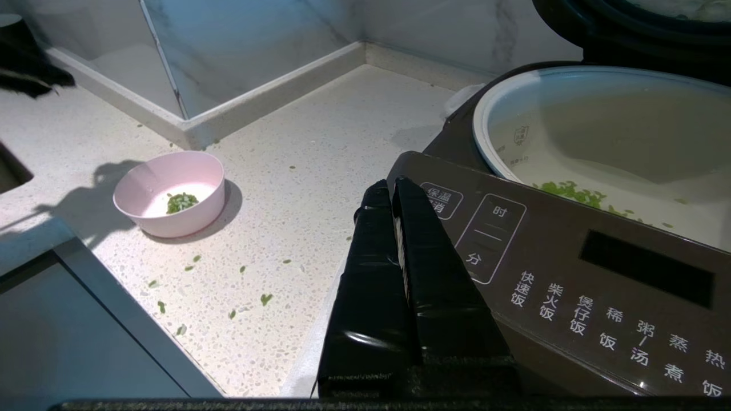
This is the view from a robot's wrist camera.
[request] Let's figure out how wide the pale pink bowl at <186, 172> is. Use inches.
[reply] Roughly 4.6 inches
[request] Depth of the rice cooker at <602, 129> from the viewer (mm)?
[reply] Roughly 354 millimeters
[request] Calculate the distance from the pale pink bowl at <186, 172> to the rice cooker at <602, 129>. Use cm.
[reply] Roughly 47.6 centimeters
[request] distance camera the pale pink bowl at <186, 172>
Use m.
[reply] Roughly 0.468 meters
